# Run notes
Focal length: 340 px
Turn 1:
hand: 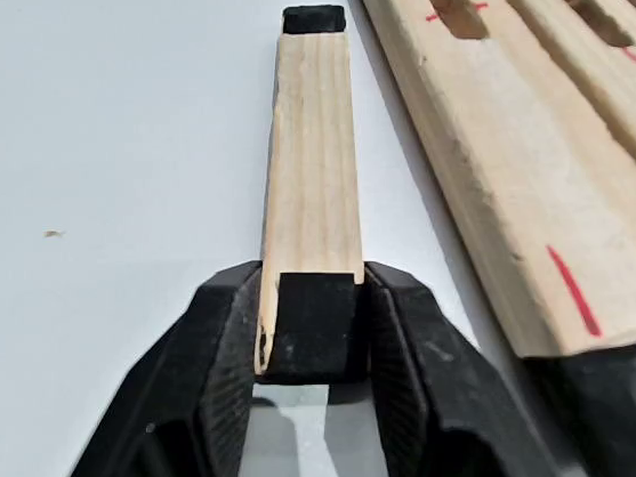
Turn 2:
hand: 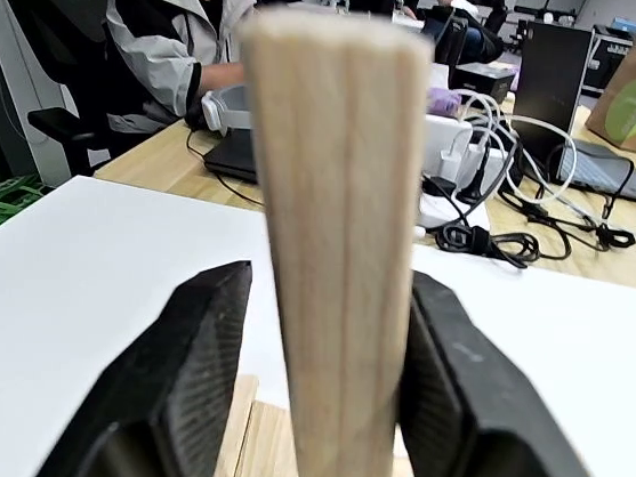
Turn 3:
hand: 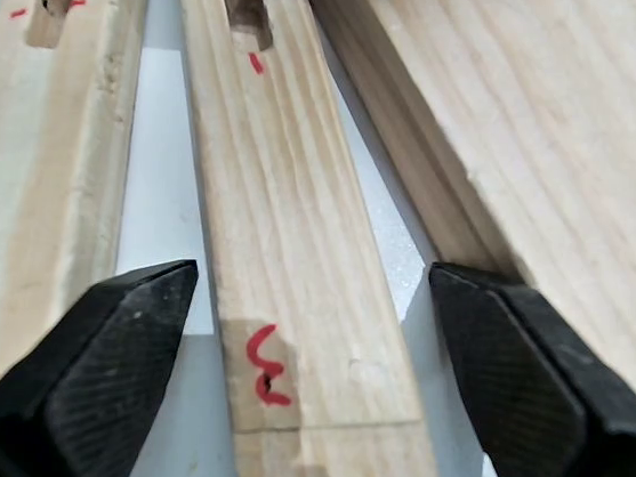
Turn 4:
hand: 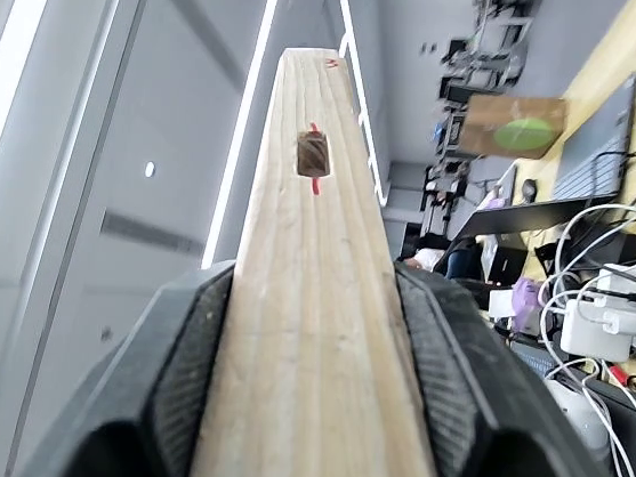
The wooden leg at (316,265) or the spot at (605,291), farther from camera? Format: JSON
{"answer": "spot at (605,291)"}
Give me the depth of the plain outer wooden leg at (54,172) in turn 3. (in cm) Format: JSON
{"answer_cm": 8.7}
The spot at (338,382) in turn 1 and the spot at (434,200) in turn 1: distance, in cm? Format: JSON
{"answer_cm": 7.3}
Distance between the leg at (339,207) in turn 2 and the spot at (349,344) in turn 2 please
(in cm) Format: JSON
{"answer_cm": 2.6}
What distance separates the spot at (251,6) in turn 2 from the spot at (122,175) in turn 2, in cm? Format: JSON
{"answer_cm": 74.9}
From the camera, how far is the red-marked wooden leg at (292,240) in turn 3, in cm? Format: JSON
{"answer_cm": 8.7}
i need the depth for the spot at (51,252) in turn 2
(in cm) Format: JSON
{"answer_cm": 32.6}
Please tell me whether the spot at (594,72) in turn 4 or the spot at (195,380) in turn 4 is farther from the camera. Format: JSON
{"answer": "spot at (594,72) in turn 4"}
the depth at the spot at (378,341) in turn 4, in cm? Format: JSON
{"answer_cm": 7.2}
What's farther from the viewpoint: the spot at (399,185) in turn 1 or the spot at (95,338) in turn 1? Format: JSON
{"answer": "spot at (399,185) in turn 1"}
